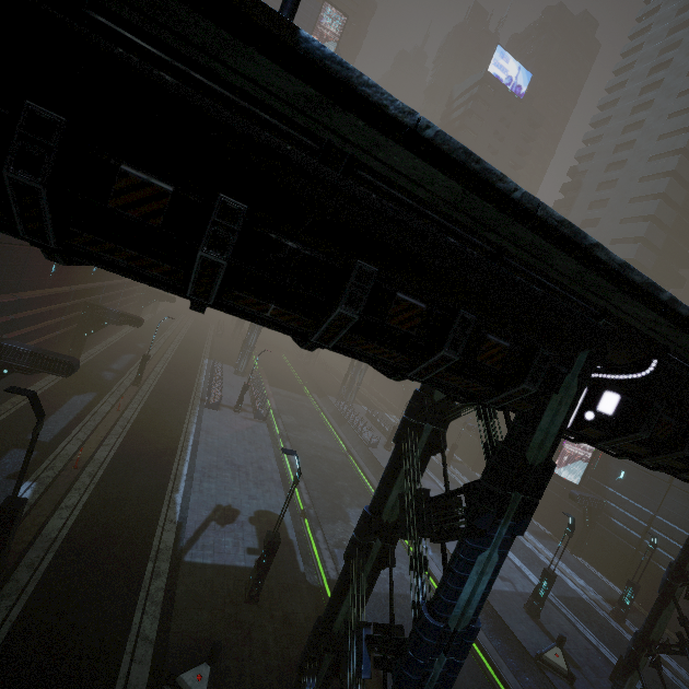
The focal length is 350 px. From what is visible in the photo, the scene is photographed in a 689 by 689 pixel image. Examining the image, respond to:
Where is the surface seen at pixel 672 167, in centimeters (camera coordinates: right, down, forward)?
(4217, -2275, 4486)

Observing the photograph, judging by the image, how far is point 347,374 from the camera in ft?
149

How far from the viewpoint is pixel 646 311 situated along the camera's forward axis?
4.30 m

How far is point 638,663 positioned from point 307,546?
13891 millimetres

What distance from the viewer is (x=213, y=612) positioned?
11.5 metres

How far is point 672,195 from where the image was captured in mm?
45341

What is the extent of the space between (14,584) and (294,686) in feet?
27.8

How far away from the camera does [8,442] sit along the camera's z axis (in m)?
15.3

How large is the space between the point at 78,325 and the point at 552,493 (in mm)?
39912

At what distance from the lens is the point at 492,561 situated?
5634 millimetres

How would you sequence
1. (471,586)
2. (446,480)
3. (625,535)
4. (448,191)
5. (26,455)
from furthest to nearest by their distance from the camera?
(625,535)
(26,455)
(446,480)
(471,586)
(448,191)

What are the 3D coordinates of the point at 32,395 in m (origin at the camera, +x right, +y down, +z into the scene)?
(-8.18, 1.33, 9.19)

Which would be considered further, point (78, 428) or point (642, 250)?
point (642, 250)

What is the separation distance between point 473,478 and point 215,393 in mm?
26889

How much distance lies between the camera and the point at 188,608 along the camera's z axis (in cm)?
1133

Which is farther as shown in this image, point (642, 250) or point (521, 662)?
point (642, 250)

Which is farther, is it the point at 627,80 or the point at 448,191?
the point at 627,80

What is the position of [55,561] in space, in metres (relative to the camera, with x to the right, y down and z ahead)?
(-9.15, 6.86, 11.11)

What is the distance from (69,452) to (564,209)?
70720 millimetres

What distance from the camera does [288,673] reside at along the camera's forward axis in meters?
10.6

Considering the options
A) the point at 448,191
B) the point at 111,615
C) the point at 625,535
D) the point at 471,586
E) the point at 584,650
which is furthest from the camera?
the point at 625,535

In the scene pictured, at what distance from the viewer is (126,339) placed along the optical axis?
117ft

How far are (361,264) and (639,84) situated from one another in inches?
3044
